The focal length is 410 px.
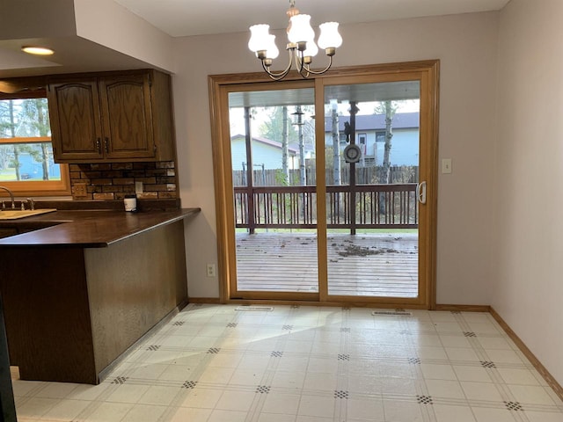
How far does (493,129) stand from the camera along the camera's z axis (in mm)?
3180

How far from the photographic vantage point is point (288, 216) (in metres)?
3.72

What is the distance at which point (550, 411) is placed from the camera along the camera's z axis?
2.09 meters

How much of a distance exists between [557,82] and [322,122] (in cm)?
167

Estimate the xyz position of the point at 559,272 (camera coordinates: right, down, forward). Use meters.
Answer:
(1.50, 0.33, 2.22)

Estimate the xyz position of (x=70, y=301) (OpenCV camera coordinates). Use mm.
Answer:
(-1242, 537, 2434)

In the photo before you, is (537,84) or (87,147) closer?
(537,84)

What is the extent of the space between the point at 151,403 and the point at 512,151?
2810 mm

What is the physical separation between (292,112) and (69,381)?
2.56 metres

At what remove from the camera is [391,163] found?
3422 millimetres

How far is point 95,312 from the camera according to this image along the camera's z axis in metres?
2.47

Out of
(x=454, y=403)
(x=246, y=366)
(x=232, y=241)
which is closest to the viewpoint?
(x=454, y=403)

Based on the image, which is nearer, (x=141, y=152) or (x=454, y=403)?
(x=454, y=403)

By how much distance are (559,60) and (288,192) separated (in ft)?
6.99

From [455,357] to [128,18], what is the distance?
313 centimetres

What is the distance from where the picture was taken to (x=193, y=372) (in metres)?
2.57

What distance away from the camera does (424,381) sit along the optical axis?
2.40m

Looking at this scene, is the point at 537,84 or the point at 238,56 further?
the point at 238,56

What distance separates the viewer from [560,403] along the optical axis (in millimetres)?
2143

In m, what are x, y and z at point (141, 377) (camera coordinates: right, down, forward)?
(-0.86, 1.02, 2.54)

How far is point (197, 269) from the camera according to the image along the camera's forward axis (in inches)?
149

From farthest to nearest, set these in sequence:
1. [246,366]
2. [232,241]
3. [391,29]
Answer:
[232,241], [391,29], [246,366]

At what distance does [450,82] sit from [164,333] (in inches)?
115
